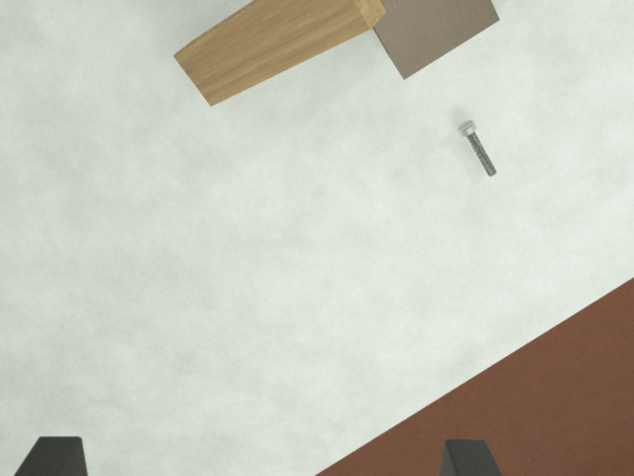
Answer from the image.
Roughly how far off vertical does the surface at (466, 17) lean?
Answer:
90°
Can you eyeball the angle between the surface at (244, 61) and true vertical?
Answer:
55°
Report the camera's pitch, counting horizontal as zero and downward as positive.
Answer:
61°
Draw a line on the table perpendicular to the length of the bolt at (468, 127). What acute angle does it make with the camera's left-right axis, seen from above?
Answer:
31°
